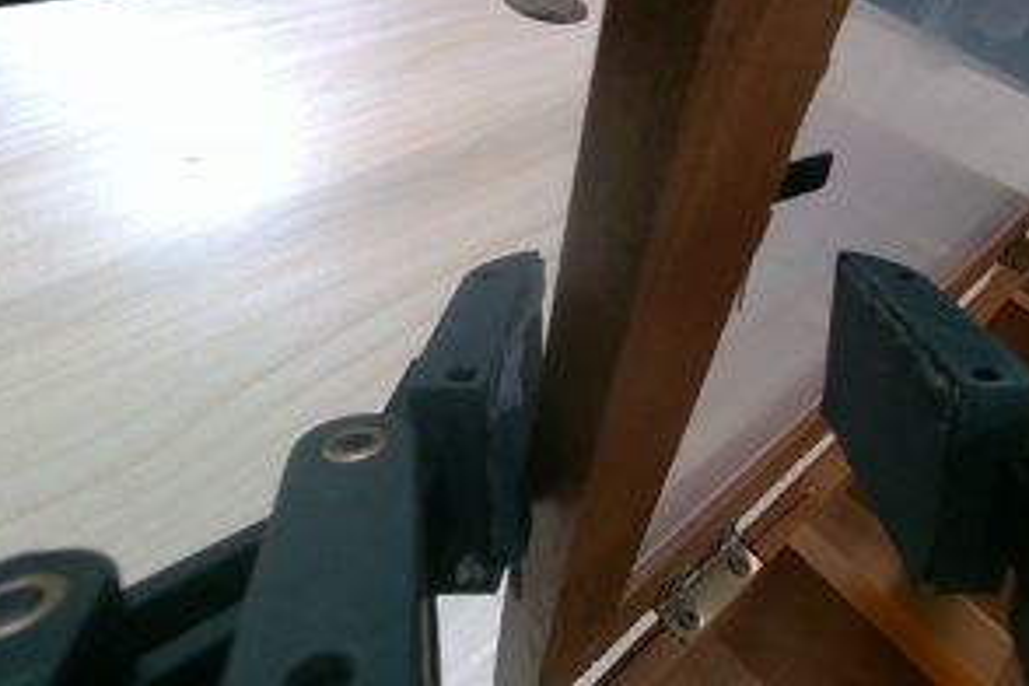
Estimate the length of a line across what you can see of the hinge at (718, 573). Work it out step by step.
True span ≈ 2.1 cm
Endpoints: (667, 625), (746, 546)
Span in the image = sqrt((746 - 667)^2 + (625 - 546)^2) = 112 px
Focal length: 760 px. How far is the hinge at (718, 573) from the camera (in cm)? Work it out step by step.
Depth = focal length * true span / span in the image = 760 * 2.1 / 112 = 14.2 cm
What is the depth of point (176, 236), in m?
0.247
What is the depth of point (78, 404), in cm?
19.7
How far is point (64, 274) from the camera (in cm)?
22.6
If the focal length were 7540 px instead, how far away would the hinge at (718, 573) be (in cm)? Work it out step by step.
Depth = focal length * true span / span in the image = 7540 * 2.1 / 112 = 141.4 cm
